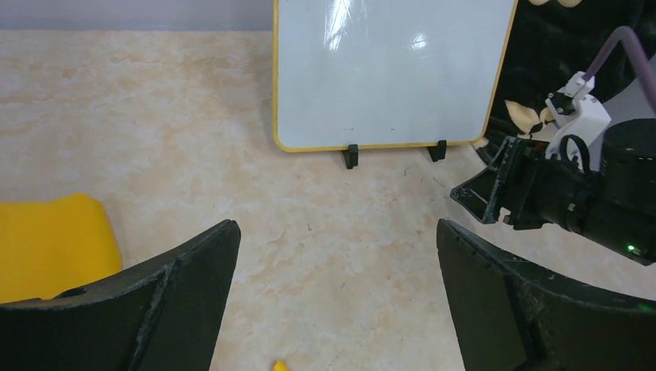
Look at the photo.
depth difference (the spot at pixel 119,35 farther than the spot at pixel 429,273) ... 0.08 m
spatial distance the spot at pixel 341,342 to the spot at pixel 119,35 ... 0.54 m
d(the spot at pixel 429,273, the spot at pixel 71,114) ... 0.50 m
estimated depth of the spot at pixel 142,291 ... 0.08 m
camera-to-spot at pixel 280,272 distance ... 0.39 m
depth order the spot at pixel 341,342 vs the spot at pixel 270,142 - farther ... the spot at pixel 270,142
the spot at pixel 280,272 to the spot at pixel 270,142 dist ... 0.19 m
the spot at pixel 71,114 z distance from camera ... 0.43 m
